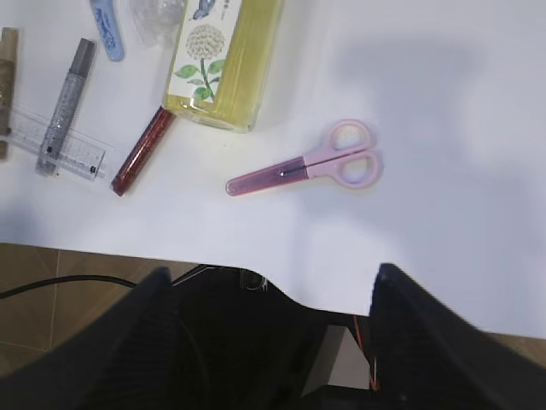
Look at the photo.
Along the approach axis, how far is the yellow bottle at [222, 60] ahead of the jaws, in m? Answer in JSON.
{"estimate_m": 0.203}
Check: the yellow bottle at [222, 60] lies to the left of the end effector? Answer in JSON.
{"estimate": true}
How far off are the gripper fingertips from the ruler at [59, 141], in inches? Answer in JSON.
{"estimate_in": 13.3}
